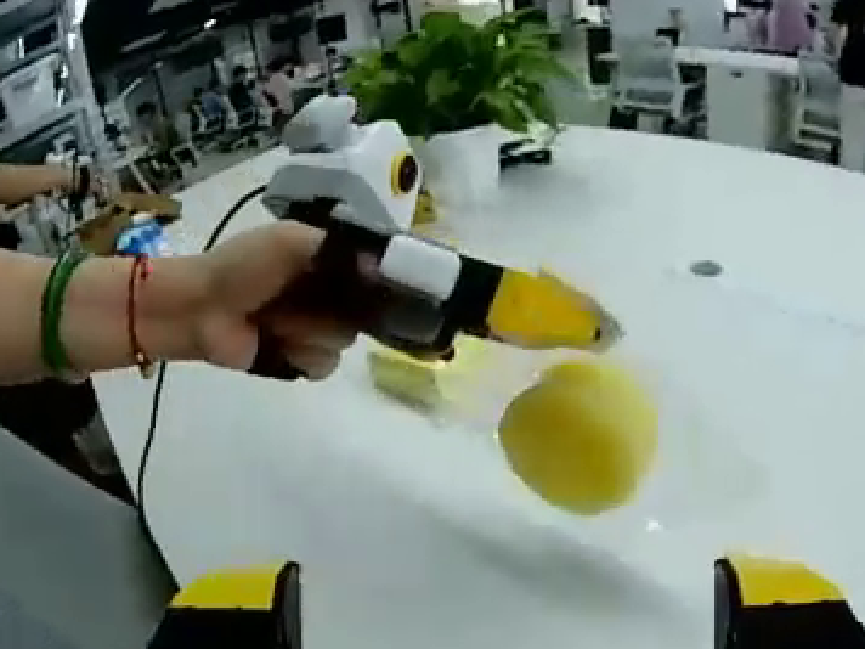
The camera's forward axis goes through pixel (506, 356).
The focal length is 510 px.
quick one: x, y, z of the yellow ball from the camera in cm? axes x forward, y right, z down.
(23.2, 3.4, 4.3)
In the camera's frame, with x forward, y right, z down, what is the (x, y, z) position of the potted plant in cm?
(69.6, -7.4, -38.9)
